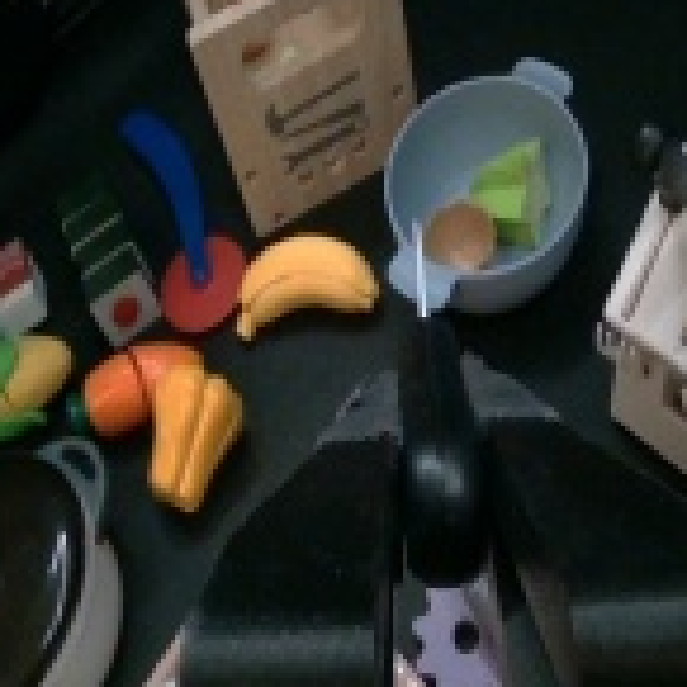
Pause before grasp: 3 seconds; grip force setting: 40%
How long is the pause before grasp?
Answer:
3 seconds
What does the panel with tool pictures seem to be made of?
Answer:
It seems to be made of wood.
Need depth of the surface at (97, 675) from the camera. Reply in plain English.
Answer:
It's 0.396 m away.
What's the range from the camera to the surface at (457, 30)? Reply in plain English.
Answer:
Estimated at 0.581 m.
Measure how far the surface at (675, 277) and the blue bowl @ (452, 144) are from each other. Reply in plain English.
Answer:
The distance is about 0.193 m.
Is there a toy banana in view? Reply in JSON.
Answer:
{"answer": "yes"}
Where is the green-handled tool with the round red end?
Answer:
The tool with the round red end has a blue handle, not green, and it lies just left of the banana.
